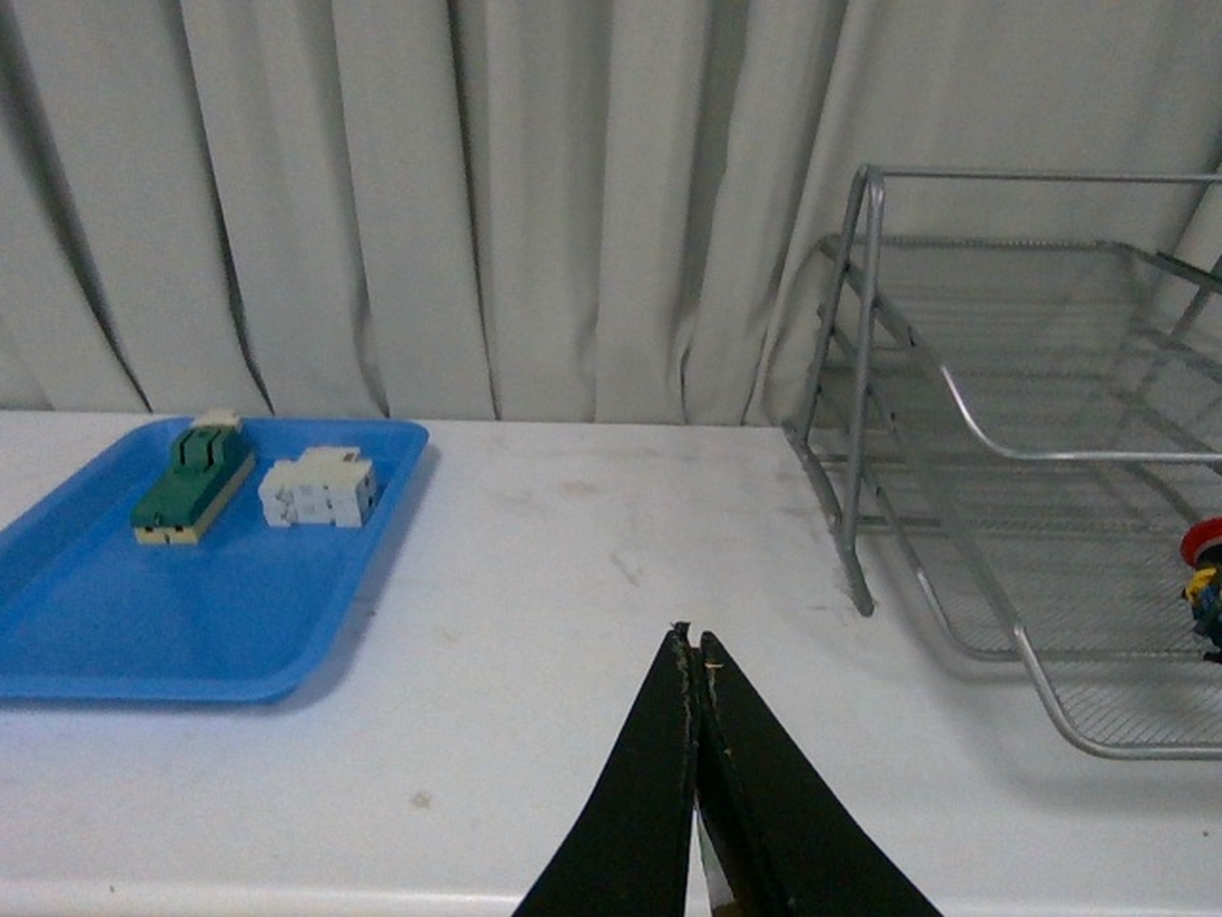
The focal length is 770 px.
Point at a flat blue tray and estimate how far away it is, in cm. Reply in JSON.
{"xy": [115, 612], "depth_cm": 49.9}
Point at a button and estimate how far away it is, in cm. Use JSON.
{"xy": [1205, 543], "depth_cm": 38.3}
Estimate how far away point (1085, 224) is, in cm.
61.9
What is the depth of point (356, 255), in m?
0.654
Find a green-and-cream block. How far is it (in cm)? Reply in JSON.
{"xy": [191, 490], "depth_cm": 57.4}
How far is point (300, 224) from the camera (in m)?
0.631
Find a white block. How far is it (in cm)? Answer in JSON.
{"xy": [317, 490], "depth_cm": 57.1}
